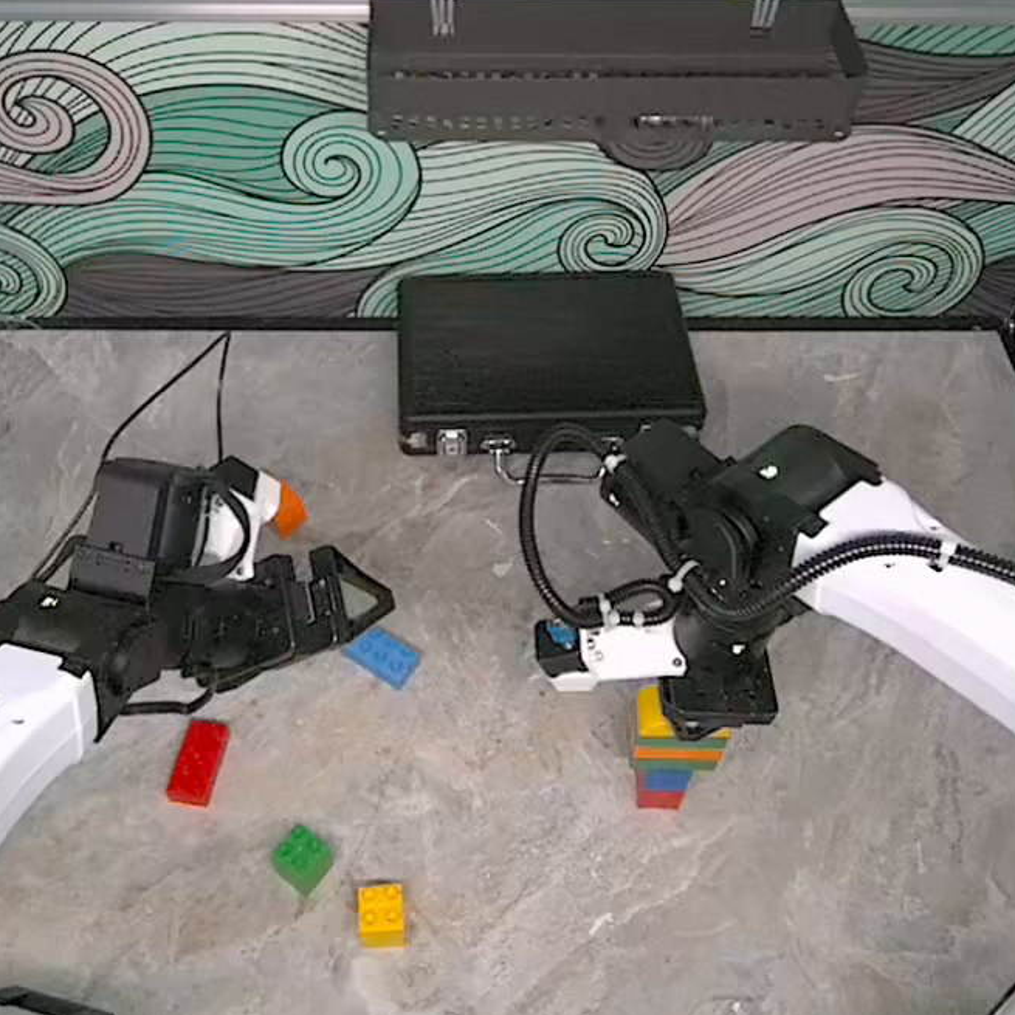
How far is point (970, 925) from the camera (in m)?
0.837
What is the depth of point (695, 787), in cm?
90.0
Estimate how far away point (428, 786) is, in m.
0.905
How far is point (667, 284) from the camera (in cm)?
121.4
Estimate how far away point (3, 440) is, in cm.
113.9
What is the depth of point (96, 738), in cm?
58.5
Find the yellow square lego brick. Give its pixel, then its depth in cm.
(381, 910), 80.7 cm
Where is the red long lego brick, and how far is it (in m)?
(205, 744), 0.909 m
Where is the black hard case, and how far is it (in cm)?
(479, 361), 113.4 cm
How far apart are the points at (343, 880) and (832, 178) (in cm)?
81.2
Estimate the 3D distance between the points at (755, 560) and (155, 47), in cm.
74.6
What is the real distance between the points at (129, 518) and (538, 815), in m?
0.438
